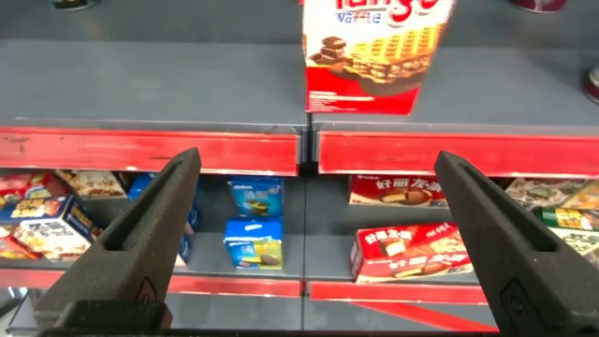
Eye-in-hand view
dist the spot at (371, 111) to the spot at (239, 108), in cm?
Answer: 12.9cm.
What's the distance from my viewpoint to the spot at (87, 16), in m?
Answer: 0.405m.
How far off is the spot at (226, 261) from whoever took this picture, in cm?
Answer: 58.3cm.
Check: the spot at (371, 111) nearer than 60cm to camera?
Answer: Yes.
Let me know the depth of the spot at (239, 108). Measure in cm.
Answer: 30.5cm.
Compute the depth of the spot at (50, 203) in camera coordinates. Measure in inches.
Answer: 19.5in.
